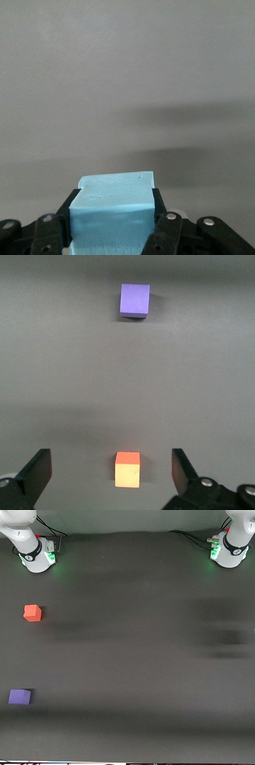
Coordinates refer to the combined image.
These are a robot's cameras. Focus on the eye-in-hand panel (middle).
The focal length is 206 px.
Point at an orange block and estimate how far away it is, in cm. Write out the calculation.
Pixel: (127, 469)
Opposite edges: (115, 469), (139, 469)
Size in the image = 139 - 115 = 24 px
Real size ≈ 6.1 cm
Distance from the camera = focal length * real size / size in the image = 206 * 6.1 / 24 = 52.4 cm
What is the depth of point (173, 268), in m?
0.48
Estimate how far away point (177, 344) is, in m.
0.51
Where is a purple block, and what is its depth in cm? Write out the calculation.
Pixel: (135, 299)
Opposite edges: (133, 318), (135, 284)
Size in the image = sqrt((135 - 133)^2 + (318 - 284)^2) = 34 px
Real size ≈ 7.2 cm
Distance from the camera = focal length * real size / size in the image = 206 * 7.2 / 34 = 43.6 cm
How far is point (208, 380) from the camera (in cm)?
51.5
